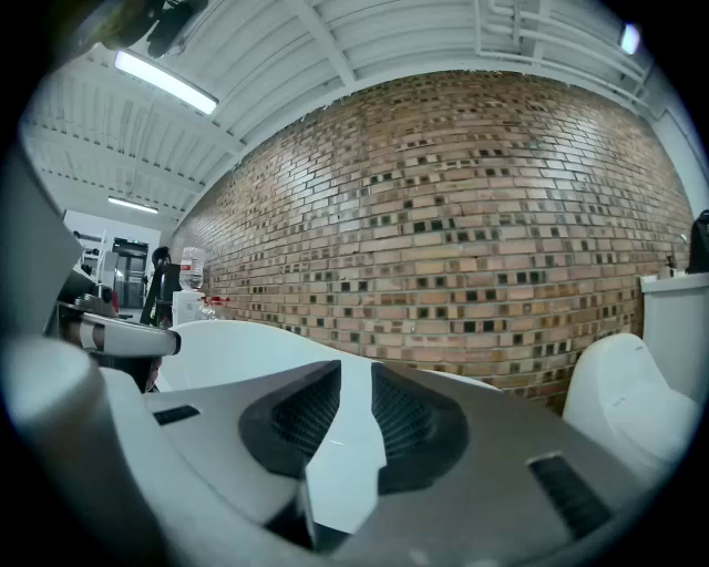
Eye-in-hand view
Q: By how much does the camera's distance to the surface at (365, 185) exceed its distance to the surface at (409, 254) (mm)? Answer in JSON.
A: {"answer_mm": 113}
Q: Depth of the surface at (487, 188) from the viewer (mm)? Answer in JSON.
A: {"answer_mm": 551}
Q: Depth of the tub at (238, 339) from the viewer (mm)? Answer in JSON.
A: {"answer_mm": 738}
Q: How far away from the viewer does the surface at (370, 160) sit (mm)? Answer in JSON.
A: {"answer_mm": 789}
